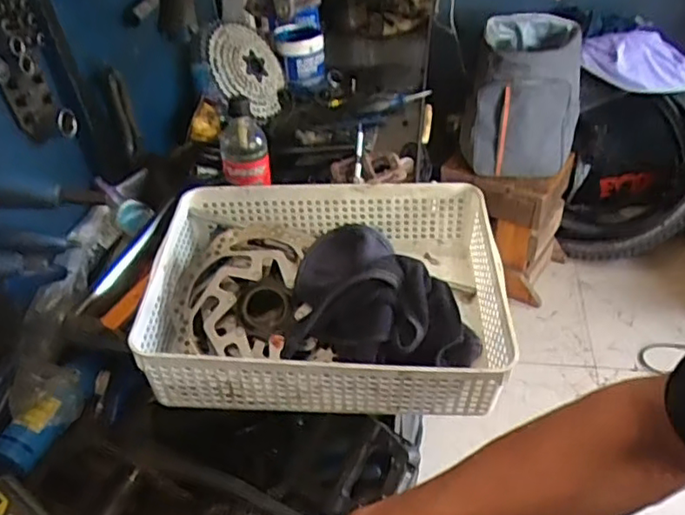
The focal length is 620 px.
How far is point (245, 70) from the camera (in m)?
1.145
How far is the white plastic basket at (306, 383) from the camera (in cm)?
61.9
